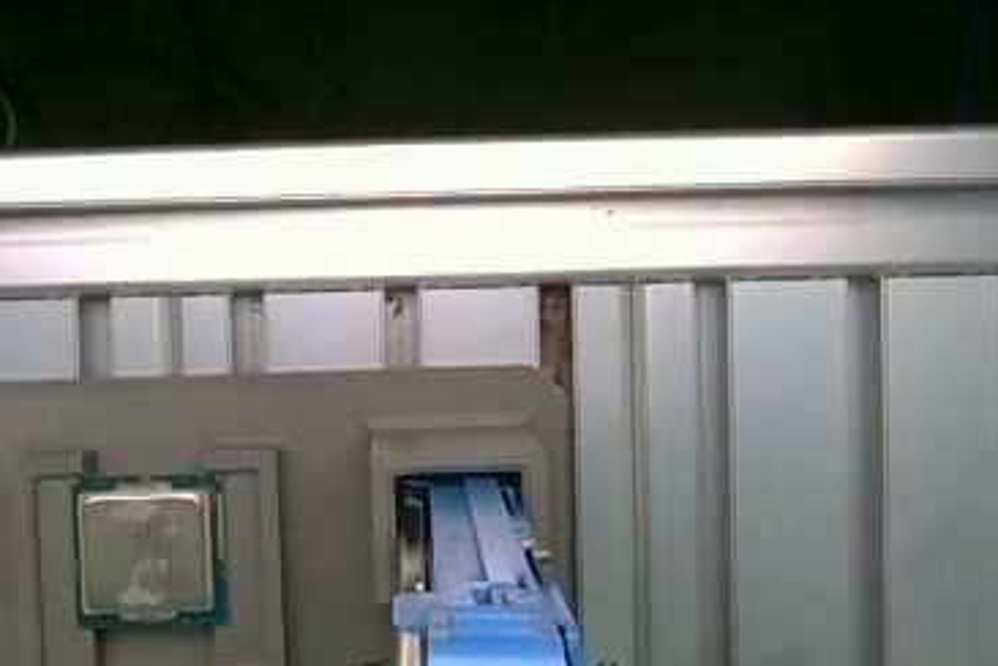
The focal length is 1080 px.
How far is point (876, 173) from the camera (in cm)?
27.5
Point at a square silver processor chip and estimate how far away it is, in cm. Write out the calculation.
Position in the image: (145, 533)
Opposite edges: (143, 479), (150, 623)
Apparent size = √((150 − 143)² + (623 − 479)²) = 144 px
Real size ≈ 3.5 cm
Distance = focal length × real size ÷ apparent size = 1080 × 3.5 ÷ 144 = 26.2 cm
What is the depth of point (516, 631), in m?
0.145
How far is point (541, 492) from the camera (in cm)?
24.2
